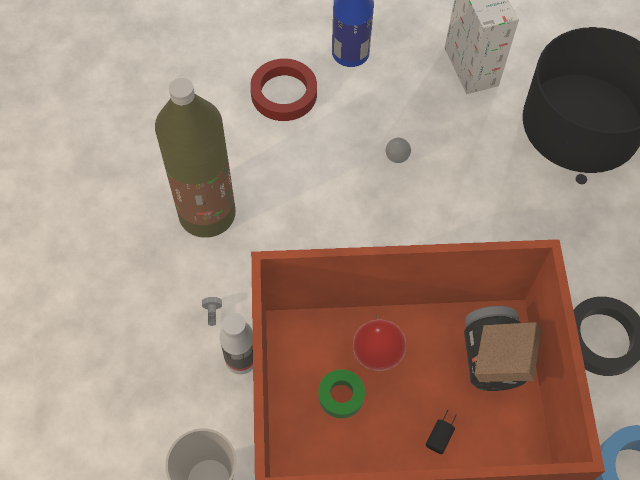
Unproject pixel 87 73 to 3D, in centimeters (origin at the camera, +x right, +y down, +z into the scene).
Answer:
(-38.8, -27.8, 148.8)

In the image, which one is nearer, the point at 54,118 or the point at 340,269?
the point at 340,269

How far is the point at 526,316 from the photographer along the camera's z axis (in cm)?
129.0

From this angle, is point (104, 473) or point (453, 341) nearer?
point (104, 473)

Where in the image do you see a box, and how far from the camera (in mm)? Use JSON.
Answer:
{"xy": [480, 41], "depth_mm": 1358}

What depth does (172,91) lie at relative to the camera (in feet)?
3.57

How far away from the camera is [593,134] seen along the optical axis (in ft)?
4.31

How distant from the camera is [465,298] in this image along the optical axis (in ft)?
4.22

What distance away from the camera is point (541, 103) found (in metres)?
1.35

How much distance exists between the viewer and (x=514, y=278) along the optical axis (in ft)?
4.05

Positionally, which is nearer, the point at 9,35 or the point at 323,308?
the point at 323,308

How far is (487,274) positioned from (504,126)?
0.33 m

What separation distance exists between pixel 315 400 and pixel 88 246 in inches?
16.37

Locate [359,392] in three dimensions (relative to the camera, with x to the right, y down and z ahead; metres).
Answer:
(0.054, 0.208, 1.215)

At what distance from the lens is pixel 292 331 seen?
127.6 centimetres

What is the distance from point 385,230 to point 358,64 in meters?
0.32

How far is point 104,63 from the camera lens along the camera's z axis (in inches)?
58.99

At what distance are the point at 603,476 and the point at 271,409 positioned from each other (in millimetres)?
442
